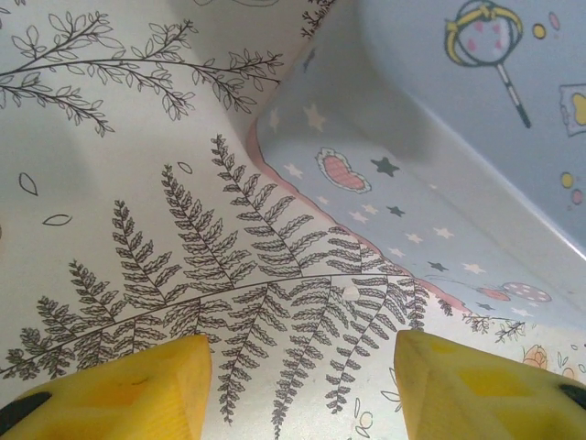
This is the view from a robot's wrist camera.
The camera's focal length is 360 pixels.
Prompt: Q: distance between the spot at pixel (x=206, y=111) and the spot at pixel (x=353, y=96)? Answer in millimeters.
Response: The Euclidean distance from the spot at pixel (x=206, y=111) to the spot at pixel (x=353, y=96) measures 69 millimeters.

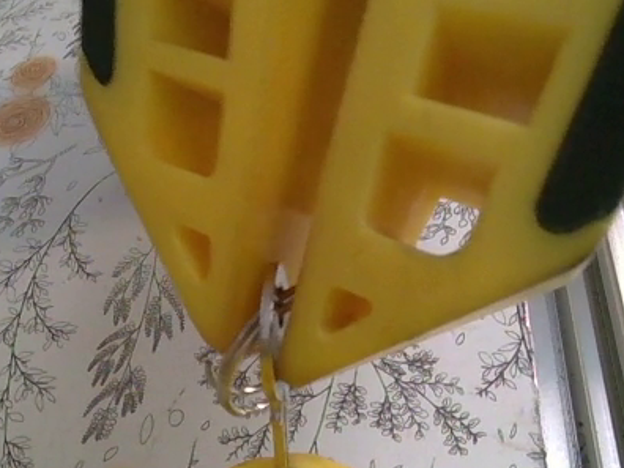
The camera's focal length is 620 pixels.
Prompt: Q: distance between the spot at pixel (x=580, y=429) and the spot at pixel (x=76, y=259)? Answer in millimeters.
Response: The Euclidean distance from the spot at pixel (x=580, y=429) to the spot at pixel (x=76, y=259) measures 211 millimeters.

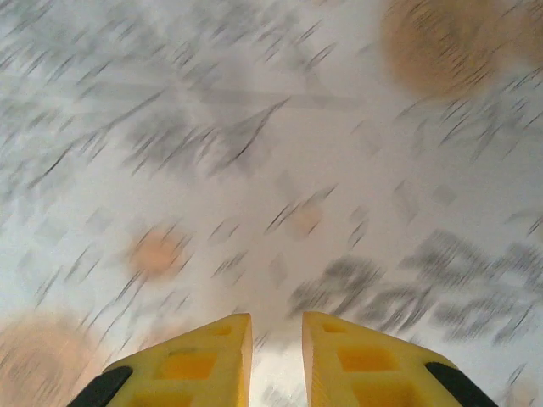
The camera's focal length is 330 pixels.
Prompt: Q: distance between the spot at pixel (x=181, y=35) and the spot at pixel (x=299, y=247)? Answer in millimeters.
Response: The Euclidean distance from the spot at pixel (x=181, y=35) to the spot at pixel (x=299, y=247) measures 78 millimeters.

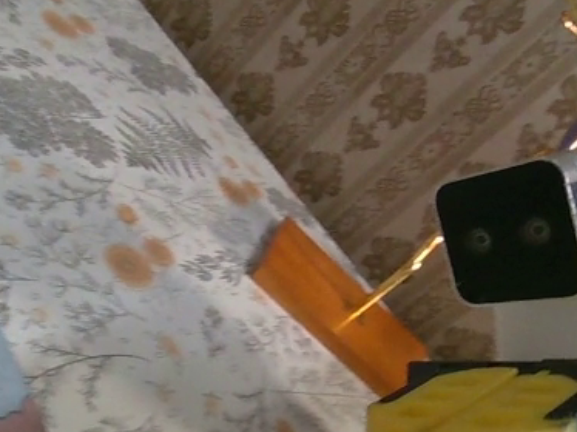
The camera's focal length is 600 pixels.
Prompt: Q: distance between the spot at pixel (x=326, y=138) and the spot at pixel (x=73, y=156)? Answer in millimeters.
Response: The Euclidean distance from the spot at pixel (x=326, y=138) to the spot at pixel (x=73, y=156) measures 387 millimeters.

